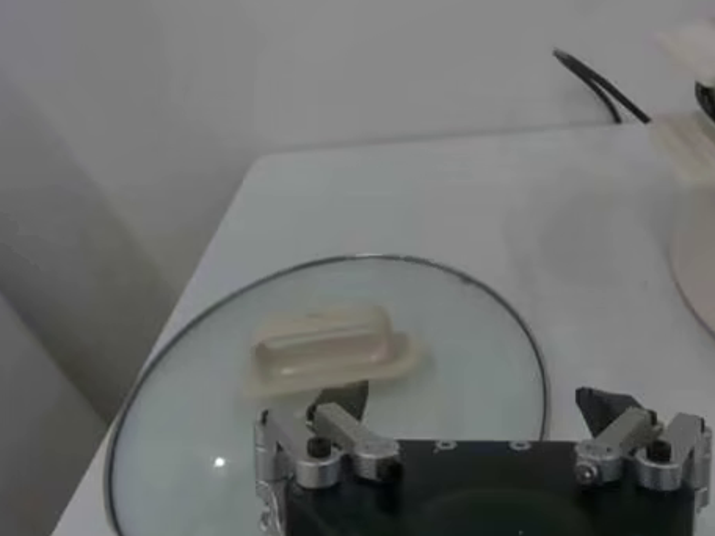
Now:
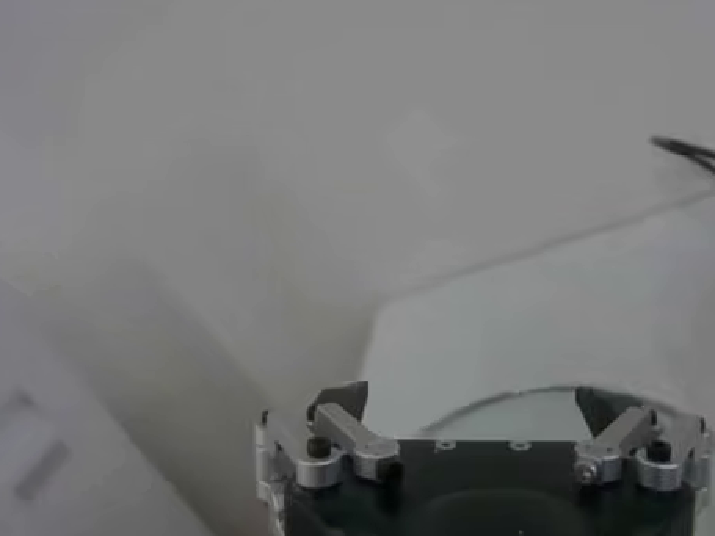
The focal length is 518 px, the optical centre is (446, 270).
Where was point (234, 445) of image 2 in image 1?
[82, 274]
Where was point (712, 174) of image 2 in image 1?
[603, 104]
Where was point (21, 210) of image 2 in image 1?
out of view
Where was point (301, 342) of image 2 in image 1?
[169, 180]
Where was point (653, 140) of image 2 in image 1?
[554, 53]
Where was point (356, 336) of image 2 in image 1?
[230, 186]
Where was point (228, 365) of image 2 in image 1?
[82, 189]
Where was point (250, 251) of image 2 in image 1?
[119, 67]
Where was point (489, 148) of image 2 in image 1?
[399, 19]
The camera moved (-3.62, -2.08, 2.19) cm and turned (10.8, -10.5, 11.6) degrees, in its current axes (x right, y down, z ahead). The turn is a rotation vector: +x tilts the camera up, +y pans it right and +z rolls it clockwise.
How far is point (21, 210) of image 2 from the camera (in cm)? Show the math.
Same point in image 1: out of view, so can't triangulate
Depth ≈ 57.7 cm
